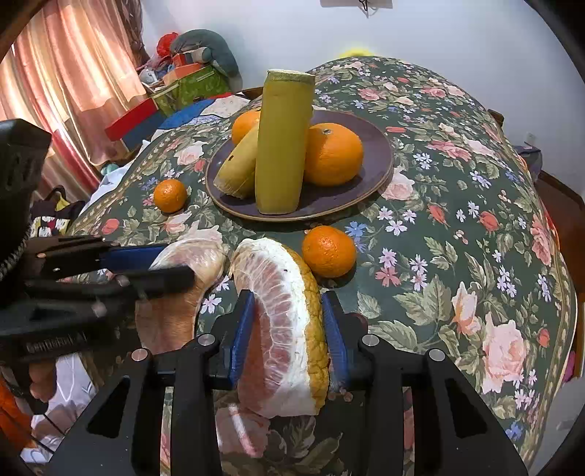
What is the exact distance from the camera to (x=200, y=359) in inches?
2.55

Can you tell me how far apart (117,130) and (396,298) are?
3.970 ft

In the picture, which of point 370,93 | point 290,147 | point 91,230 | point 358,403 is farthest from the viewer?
point 370,93

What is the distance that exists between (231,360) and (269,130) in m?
0.141

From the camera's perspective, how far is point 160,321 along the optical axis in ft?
0.392

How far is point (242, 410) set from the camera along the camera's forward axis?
9.6 cm

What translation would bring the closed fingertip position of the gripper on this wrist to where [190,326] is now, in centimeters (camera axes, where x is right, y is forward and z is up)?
(-6.4, 0.2, -1.8)

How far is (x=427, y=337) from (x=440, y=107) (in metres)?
0.413

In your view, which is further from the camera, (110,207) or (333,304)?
(110,207)

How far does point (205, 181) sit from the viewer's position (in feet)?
0.780

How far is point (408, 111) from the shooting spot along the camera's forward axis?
287 millimetres

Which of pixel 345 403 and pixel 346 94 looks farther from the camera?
pixel 346 94

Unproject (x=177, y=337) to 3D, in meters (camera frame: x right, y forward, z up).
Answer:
(-0.069, 0.123, -0.060)

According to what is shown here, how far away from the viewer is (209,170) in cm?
22.7

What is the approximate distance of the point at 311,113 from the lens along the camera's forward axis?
0.469ft

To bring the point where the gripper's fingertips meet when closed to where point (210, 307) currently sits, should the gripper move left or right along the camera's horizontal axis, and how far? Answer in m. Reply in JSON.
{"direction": "left", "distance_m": 0.052}

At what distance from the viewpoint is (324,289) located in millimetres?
139

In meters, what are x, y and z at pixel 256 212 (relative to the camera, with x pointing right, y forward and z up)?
(-0.024, 0.183, 0.025)

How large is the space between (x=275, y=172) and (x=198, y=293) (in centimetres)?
10.0

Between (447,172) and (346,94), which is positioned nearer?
(447,172)

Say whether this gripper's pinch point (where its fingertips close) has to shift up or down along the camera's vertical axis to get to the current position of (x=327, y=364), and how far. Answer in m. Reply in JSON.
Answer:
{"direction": "down", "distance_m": 0.018}

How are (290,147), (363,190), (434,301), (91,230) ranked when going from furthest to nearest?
1. (91,230)
2. (363,190)
3. (290,147)
4. (434,301)

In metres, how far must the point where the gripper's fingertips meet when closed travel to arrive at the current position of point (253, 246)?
0.040

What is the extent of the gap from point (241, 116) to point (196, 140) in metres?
0.117

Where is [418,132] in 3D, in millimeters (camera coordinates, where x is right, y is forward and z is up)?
(177, 239, 147)

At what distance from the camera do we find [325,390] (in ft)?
0.275

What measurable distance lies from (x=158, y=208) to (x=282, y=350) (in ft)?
0.648
